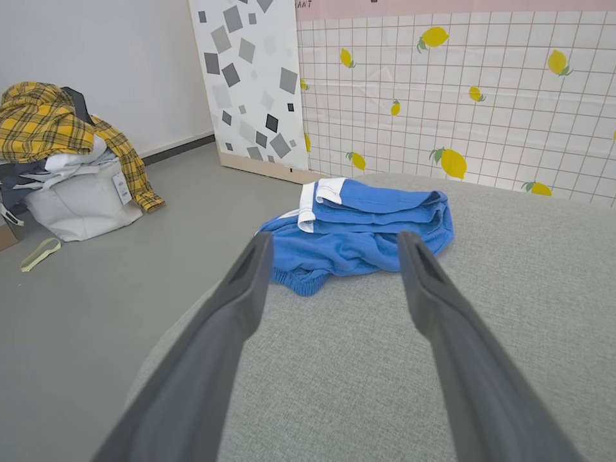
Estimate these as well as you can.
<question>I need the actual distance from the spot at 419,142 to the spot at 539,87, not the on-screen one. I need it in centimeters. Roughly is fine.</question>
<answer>35 centimeters</answer>
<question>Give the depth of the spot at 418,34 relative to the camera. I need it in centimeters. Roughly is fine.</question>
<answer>85 centimeters</answer>
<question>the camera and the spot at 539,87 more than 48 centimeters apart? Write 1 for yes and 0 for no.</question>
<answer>1</answer>
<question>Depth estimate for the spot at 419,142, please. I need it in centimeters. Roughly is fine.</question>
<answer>100 centimeters</answer>
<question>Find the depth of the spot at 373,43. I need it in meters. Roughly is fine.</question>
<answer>0.92 meters</answer>
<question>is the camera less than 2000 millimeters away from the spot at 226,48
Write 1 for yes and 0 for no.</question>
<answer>1</answer>
